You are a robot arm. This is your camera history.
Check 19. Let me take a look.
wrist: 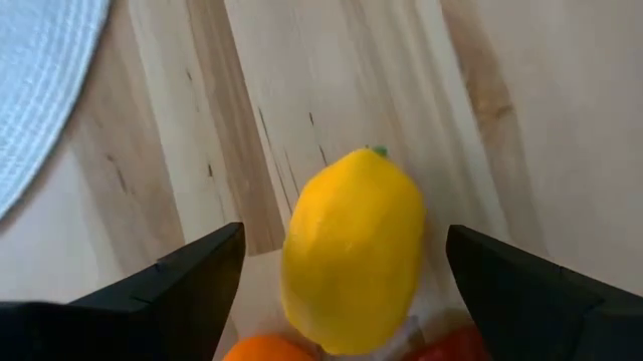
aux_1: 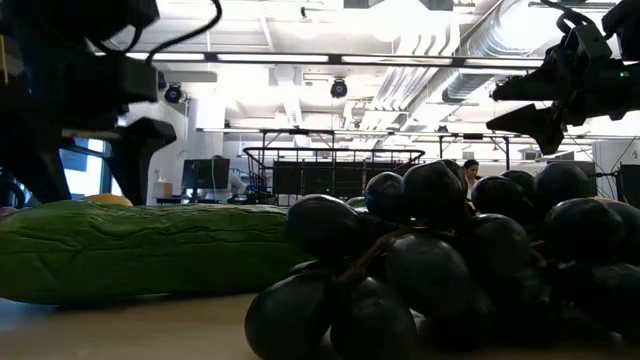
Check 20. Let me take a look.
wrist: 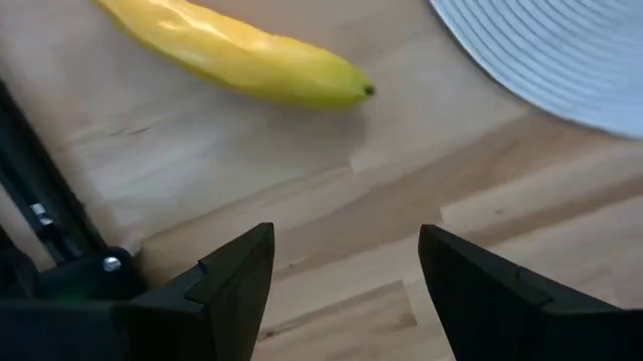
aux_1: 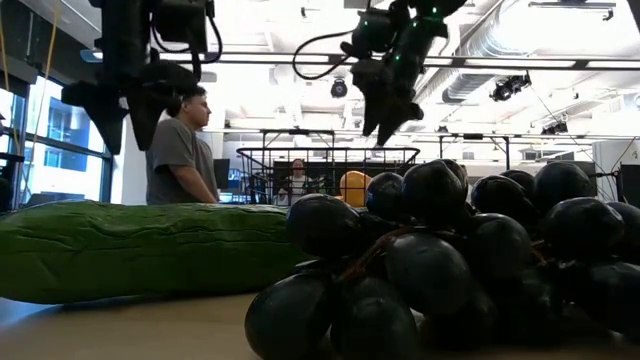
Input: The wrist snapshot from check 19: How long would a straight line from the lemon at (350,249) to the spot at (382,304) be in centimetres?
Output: It comes to 2.0 cm.
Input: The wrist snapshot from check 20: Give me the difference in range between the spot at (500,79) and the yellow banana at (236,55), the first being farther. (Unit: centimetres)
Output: The spot at (500,79) is 4.0 cm farther back.
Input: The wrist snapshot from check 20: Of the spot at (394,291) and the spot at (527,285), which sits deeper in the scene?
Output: The spot at (394,291) is the farther one.
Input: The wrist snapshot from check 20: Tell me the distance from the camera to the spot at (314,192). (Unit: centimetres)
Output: Somewhere near 21.7 cm.
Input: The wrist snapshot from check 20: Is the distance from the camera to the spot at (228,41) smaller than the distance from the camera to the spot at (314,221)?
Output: yes
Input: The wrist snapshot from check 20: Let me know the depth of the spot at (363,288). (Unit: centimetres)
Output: Depth: 23.9 cm.
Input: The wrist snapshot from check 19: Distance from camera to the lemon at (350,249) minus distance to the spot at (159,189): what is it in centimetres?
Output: Something like -5.3 cm.
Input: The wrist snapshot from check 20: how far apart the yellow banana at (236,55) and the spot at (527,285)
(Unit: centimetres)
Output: About 15.2 cm apart.
